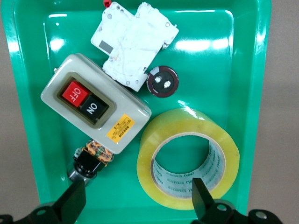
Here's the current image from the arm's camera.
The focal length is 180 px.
the white breaker near (134, 44) depth - 6.9 inches.
spatial distance the small dark round cap near (162, 82) to the grey switch box near (95, 108) - 2.7 inches.
distant one of the point at (170, 195), the small dark round cap near (162, 82) - The point at (170, 195).
spatial distance the point at (11, 144) to the white breaker near (134, 44) - 8.2 inches.
the point at (190, 156) depth estimate - 9.7 inches.
which nearer the grey switch box near (95, 108) vs the point at (76, 198) - The point at (76, 198).
viewer distance to the point at (277, 206) - 10.6 inches.
camera depth of the point at (46, 173) - 8.4 inches.
